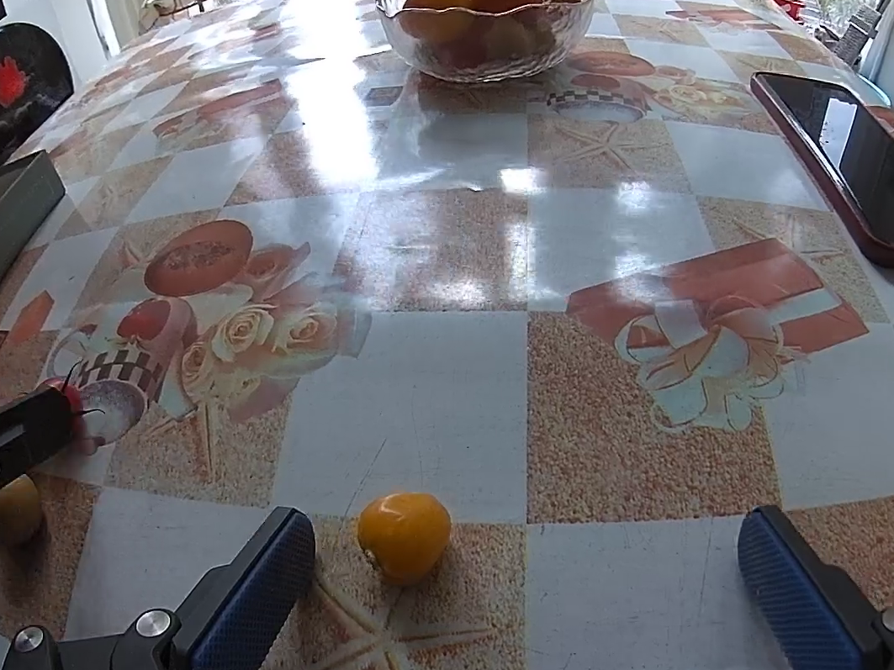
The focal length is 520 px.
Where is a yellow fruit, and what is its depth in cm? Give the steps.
Location: (404, 530)
Opposite edges: (377, 498), (434, 566)
Apparent size = √((434 − 377)² + (566 − 498)²) = 89 px
Real size ≈ 1.9 cm
Depth = focal length × real size ÷ apparent size = 520 × 1.9 ÷ 89 = 11.1 cm
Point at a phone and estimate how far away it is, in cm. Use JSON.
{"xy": [871, 181], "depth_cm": 19.0}
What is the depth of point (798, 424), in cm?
13.2
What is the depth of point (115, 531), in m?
0.11
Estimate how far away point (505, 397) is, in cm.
13.8
